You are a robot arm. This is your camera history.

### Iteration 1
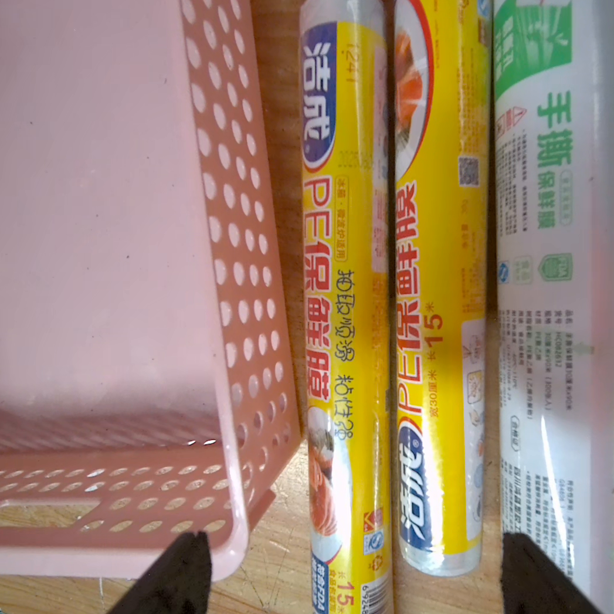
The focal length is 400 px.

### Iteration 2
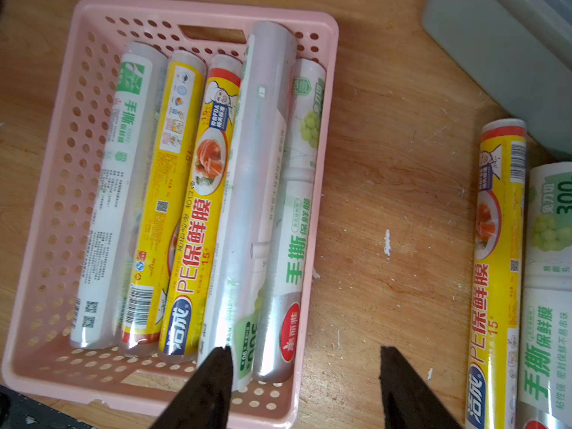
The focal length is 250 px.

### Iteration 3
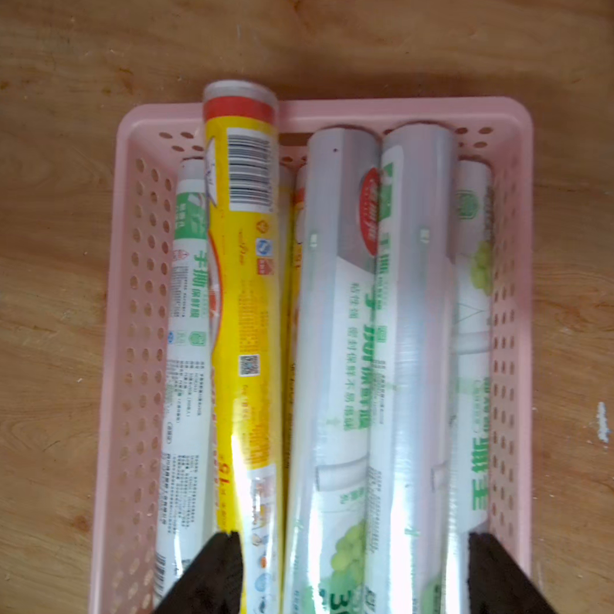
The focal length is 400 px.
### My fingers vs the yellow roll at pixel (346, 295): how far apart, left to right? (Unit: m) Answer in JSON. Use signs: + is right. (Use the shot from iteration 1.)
{"right_m": -0.009}

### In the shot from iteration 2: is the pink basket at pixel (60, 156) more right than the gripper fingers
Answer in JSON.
{"value": false}

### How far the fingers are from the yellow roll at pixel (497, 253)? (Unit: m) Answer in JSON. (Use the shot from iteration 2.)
{"value_m": 0.242}

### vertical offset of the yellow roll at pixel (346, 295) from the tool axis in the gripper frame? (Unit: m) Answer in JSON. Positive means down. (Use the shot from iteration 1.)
{"down_m": -0.026}

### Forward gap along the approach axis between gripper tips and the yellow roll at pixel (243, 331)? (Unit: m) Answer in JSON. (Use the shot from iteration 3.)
{"value_m": 0.143}

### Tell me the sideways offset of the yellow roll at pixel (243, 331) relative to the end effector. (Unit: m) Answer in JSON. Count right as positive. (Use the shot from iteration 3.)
{"right_m": -0.071}

